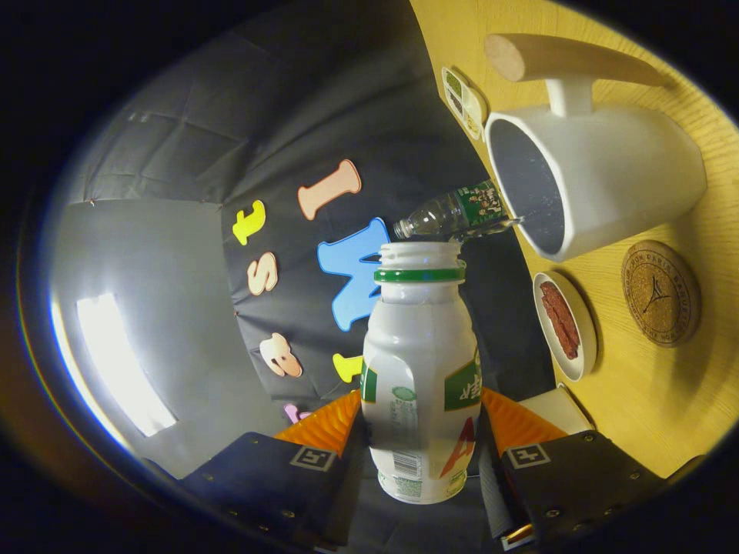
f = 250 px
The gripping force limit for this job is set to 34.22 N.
The small white dish at 583,323 closer than the surface at 391,155? (yes/no)
=> yes
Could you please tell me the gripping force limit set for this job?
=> The gripping force limit is 34.22 N.
Can you estimate how far the surface at 490,381 is from the small white dish at 583,323? (Unit: centimeters) Number only.
=> 55.4
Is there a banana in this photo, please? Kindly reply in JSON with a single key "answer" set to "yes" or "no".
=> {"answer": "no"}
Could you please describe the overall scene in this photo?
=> A fisheye view shows a gripper with orange fingers in front of a light wooden surface, where there are a large pale container with a wooden handle, small dishes, a clear bottle and a round cork piece. Behind the surface is dark fabric decorated with colourful letters. A bright light shines on the grey area at the left.
hey which is further back, the white plastic bottle at 422,385 or the surface at 229,265
=> surface at 229,265
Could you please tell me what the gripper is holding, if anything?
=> The gripper is holding a white plastic bottle with a green ring around its neck.
